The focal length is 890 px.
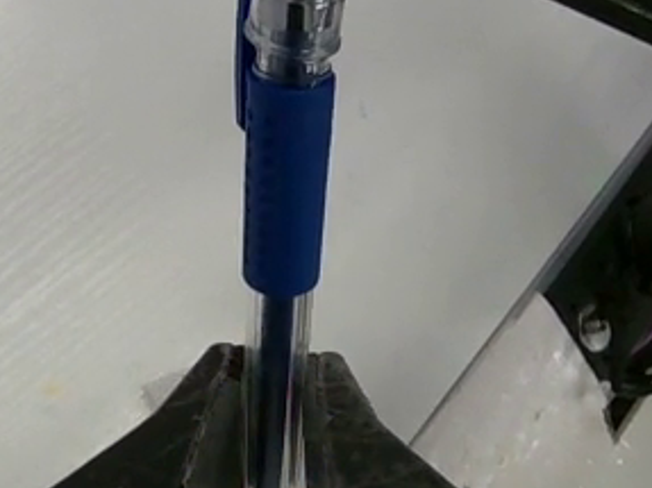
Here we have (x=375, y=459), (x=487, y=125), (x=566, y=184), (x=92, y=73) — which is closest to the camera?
(x=375, y=459)

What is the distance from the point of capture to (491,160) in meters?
0.514

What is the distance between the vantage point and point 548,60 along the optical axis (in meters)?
0.561

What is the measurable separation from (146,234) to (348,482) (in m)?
0.299

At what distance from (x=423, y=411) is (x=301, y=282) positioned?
0.347m

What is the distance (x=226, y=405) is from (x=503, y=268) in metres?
0.407

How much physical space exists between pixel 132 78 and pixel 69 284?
3.75 inches

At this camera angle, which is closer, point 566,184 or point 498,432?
point 498,432

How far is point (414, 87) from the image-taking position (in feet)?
1.596

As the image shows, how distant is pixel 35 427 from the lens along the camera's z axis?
33.2cm

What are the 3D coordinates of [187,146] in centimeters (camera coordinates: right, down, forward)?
(-6.1, -4.3, 39.4)

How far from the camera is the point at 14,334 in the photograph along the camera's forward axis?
0.333 metres

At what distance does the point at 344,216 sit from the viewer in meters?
0.441

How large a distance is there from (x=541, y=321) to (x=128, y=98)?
0.270 metres

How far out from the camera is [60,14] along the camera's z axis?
36.8 centimetres

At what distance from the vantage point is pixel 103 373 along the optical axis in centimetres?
35.2

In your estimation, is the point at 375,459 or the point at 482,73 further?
the point at 482,73

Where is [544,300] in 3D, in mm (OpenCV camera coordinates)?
(127, 33, 519)

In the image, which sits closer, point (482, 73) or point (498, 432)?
point (498, 432)

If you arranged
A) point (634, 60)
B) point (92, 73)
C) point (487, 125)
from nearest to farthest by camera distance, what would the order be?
1. point (92, 73)
2. point (487, 125)
3. point (634, 60)

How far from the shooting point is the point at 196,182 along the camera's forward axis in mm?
393

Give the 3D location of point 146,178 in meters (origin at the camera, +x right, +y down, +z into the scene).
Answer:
(-0.077, -0.028, 0.378)
